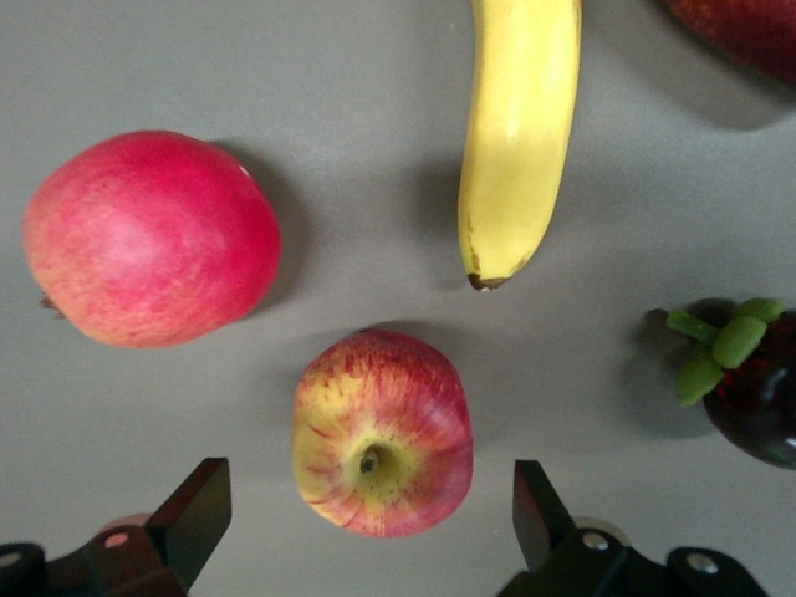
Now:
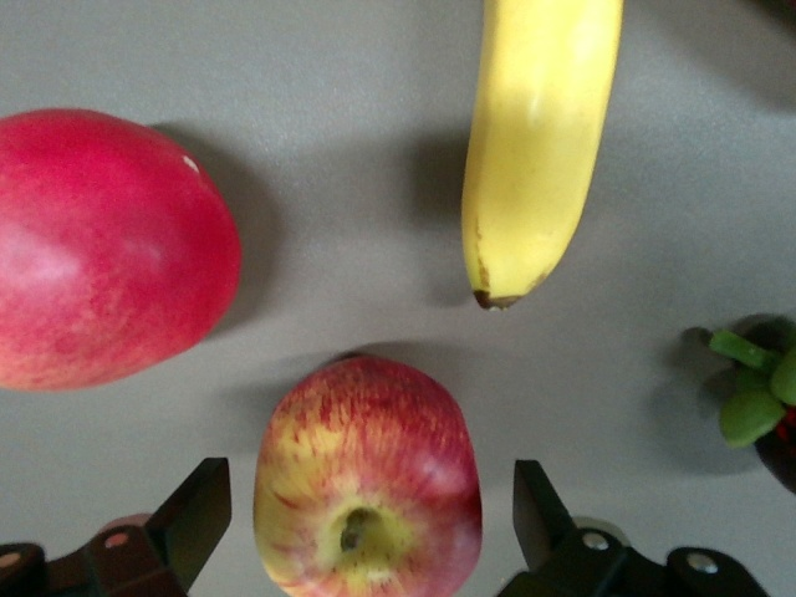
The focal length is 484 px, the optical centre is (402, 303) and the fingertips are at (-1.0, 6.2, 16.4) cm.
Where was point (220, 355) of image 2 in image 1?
[259, 330]
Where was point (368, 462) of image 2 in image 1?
[383, 402]
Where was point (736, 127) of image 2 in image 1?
[684, 142]
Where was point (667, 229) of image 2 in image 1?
[629, 226]
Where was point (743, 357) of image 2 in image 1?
[693, 332]
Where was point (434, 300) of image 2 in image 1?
[436, 286]
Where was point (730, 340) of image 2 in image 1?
[683, 318]
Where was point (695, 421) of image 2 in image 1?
[659, 390]
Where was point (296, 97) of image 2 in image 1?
[325, 119]
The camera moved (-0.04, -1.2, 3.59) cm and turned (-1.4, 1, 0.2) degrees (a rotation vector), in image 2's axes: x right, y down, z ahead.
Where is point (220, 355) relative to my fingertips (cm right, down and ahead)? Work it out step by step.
Match in image 1: (259, 330)
Lens distortion: small
With the camera's turn undone = (259, 330) rotated by (1.4, -1, -0.2) degrees = (250, 319)
Parallax in y = 319 - 355 = -36 px
Pixels from centre = 319 - 303 = 16 px
Depth = (focal length * move down - pixels from centre * move ahead) / parallax = (484 * (-1.2) - 16 * 3.59) / (-36) = (-580.8 - 57.44) / (-36) = -638.24 / (-36) = 17.7 cm
Right of the camera = (x - centre x) * depth / focal length = (220 - 402) * 17.7 / 484 = -6.7 cm
Down from the camera = (y - centre y) * depth / focal length = (355 - 303) * 17.7 / 484 = 1.9 cm
From the fingertips = (right, down, depth) - fingertips = (-6.7, 1.9, 17.7) - (-1.0, 6.2, 16.4) = (-5.7, -4.3, 1.3) cm
Is that point where the fingertips would close? no
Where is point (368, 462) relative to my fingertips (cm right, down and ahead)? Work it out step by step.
Match in image 1: (383, 402)
Lens distortion: small
With the camera's turn undone = (383, 402) rotated by (1.4, -1, -0.2) degrees = (375, 390)
Parallax in y = 390 - 462 = -72 px
Pixels from centre = 390 - 303 = 87 px
Depth = (focal length * move down - pixels from centre * move ahead) / parallax = (484 * (-1.2) - 87 * 3.59) / (-72) = (-580.8 - 312.33) / (-72) = -893.13 / (-72) = 12.4 cm
Right of the camera = (x - centre x) * depth / focal length = (368 - 402) * 12.4 / 484 = -0.9 cm
Down from the camera = (y - centre y) * depth / focal length = (462 - 303) * 12.4 / 484 = 4.1 cm
From the fingertips = (right, down, depth) - fingertips = (-0.9, 4.1, 12.4) - (-1.0, 6.2, 16.4) = (0.1, -2.1, -4.0) cm
Is that point where the fingertips would close? no
